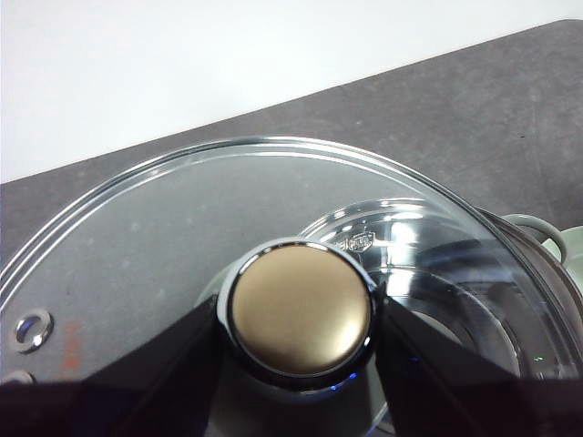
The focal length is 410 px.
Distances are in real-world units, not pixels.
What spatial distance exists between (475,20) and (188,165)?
844 mm

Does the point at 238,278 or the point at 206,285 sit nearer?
the point at 238,278

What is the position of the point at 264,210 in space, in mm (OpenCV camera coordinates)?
(-15, -4, 179)

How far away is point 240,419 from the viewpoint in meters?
0.116

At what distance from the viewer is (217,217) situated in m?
0.176

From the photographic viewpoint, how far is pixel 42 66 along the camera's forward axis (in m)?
0.626

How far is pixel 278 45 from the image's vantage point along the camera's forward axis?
73.2cm

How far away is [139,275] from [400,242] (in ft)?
0.350

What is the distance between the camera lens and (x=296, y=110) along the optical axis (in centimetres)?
78.1

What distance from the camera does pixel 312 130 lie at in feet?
2.397

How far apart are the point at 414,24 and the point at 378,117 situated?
0.217 meters

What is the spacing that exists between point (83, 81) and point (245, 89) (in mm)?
265

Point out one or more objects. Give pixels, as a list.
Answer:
- glass (165,237)

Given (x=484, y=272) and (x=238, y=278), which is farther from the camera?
(x=484, y=272)

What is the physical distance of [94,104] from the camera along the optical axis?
68.7cm

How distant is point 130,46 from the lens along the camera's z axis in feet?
2.138

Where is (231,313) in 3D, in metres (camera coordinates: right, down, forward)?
(-0.017, 0.024, 0.104)

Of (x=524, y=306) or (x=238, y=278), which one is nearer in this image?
(x=238, y=278)
